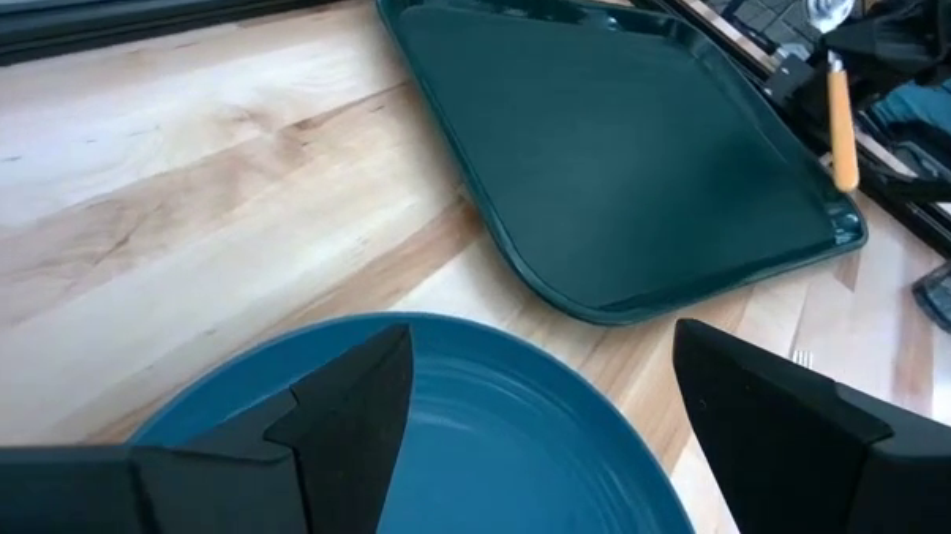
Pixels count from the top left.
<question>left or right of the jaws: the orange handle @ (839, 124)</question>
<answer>right</answer>
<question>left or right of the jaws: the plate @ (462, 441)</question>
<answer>left</answer>
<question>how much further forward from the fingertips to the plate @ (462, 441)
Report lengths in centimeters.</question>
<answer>The plate @ (462, 441) is 10.6 centimeters ahead.</answer>
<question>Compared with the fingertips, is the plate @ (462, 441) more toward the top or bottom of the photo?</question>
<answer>The plate @ (462, 441) is nearer the bottom of the photo than the fingertips.</answer>
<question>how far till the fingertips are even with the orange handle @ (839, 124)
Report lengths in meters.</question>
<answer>About 0.332 meters along the axis.</answer>
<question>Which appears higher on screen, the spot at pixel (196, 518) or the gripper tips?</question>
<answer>In the image, the gripper tips appear higher than the spot at pixel (196, 518).</answer>
